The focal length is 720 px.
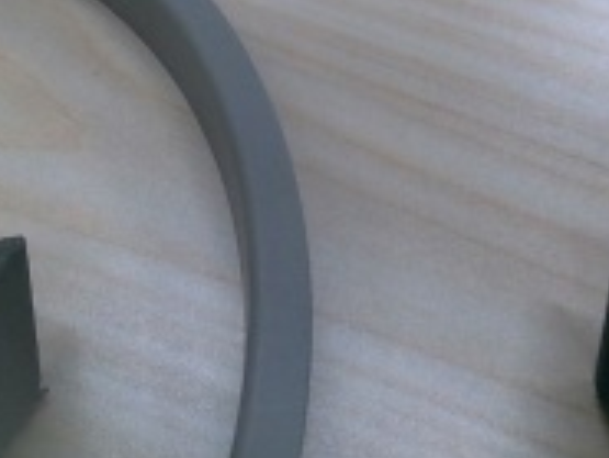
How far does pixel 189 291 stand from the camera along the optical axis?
10.8 cm

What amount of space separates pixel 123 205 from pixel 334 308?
0.04 m

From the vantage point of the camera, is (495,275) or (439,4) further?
(439,4)

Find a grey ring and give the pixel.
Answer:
(264,219)

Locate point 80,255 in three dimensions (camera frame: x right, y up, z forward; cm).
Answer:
(-3.5, -0.4, 11.0)

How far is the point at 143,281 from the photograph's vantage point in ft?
0.36

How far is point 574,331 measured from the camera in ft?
0.36

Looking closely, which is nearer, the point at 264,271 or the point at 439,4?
the point at 264,271

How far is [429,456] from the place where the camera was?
0.322ft

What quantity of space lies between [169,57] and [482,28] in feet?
0.19

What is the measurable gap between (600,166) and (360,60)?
4.5cm

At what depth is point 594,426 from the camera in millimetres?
102

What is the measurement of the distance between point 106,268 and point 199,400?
0.084 ft

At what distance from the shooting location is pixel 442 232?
4.55 inches

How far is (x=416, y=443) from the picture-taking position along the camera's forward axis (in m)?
0.10

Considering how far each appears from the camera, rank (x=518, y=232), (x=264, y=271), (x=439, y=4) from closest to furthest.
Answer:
(x=264, y=271)
(x=518, y=232)
(x=439, y=4)

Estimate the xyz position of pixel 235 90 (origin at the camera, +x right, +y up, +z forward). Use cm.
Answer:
(-1.1, 2.1, 10.9)

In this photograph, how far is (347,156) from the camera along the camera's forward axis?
0.12 metres
